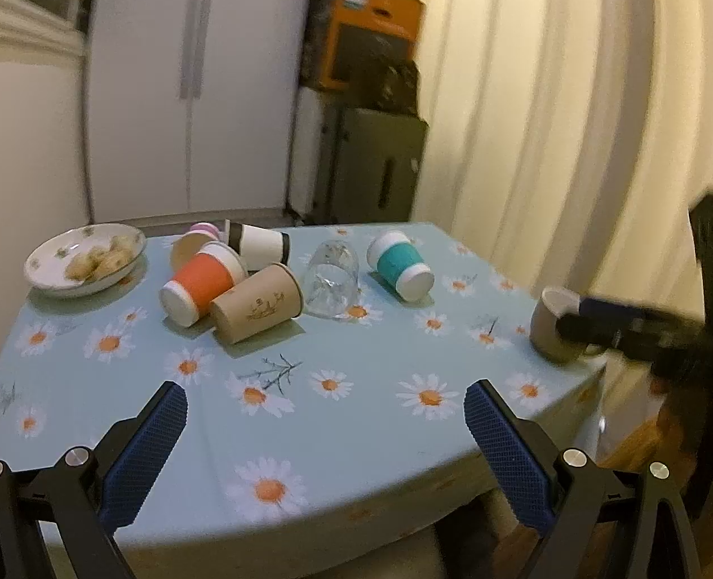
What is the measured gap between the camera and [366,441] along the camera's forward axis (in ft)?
0.95

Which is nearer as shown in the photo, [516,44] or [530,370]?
[530,370]

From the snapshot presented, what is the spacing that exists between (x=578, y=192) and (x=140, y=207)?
182.2 cm

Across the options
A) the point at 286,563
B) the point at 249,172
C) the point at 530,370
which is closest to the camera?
the point at 286,563

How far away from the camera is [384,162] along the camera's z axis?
1.35 metres

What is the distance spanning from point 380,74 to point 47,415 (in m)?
1.41

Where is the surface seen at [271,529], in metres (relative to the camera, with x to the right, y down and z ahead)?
(-0.059, 0.178, 0.207)

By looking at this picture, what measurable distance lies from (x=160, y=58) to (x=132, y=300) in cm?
140.0

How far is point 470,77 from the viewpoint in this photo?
1.13 metres

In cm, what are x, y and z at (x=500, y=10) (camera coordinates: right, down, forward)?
(56.3, -102.6, 90.0)

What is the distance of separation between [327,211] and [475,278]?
1.02 meters

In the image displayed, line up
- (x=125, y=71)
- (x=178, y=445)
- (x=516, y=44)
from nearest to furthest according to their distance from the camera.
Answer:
(x=178, y=445), (x=516, y=44), (x=125, y=71)

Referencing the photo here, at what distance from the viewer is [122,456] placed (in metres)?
0.06

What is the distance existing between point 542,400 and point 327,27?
1.53m

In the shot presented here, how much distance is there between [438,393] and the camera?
35.4cm

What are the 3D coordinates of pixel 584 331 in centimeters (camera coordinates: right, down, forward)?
(12.7, 2.3, 16.3)

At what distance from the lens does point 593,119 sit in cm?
72.5

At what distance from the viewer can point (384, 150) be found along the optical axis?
131.9 cm

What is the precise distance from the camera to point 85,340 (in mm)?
307

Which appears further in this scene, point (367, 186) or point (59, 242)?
point (367, 186)

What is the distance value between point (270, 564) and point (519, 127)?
1.30 meters

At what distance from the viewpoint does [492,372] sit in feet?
1.29

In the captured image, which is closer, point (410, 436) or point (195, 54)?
point (410, 436)
